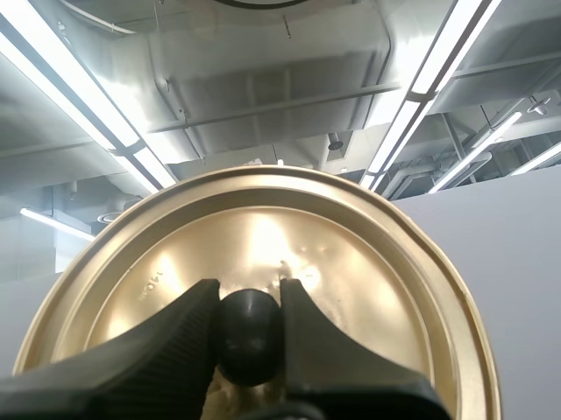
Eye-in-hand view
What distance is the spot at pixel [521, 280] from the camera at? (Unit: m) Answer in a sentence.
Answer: The estimated depth of the spot at pixel [521, 280] from the camera is 0.36 m.
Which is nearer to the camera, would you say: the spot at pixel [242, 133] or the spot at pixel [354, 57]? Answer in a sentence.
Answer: In this photo, of the spot at pixel [242, 133] and the spot at pixel [354, 57], the one closer to the camera is the spot at pixel [354, 57].
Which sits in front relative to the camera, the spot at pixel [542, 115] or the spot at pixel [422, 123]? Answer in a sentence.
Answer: From the camera's viewpoint, the closer of the spot at pixel [542, 115] and the spot at pixel [422, 123] is the spot at pixel [542, 115].
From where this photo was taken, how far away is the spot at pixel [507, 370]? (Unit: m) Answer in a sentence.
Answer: From the viewpoint of this photo, the spot at pixel [507, 370] is 0.32 m away.
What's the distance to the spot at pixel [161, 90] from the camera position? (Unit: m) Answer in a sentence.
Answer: The distance between the lens and the spot at pixel [161, 90] is 1.93 m.
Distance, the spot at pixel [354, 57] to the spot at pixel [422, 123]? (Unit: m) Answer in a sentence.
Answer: The distance from the spot at pixel [354, 57] to the spot at pixel [422, 123] is 2.46 m.
